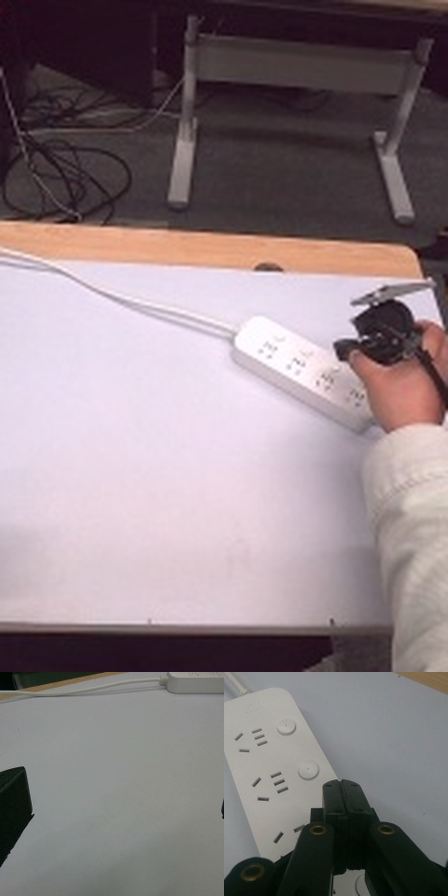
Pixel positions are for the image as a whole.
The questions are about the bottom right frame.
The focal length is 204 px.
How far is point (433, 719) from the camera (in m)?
0.20
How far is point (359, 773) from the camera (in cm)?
17.9
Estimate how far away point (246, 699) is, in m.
0.17
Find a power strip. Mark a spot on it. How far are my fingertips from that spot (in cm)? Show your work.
Where the fingertips would meet: pixel (334, 795), depth ≈ 11.2 cm
Power strip: pixel (261, 770), depth ≈ 14.2 cm
Ahead = object depth − fingertip depth = 14.2 − 11.2 = 3.0 cm
Right of the fingertips ≈ -4.9 cm
Down from the fingertips ≈ -1.6 cm
Straight-line distance = √(ahead² + right² + down²) = √(3.0² + (-4.9)² + (-1.6)²) = 6.0 cm
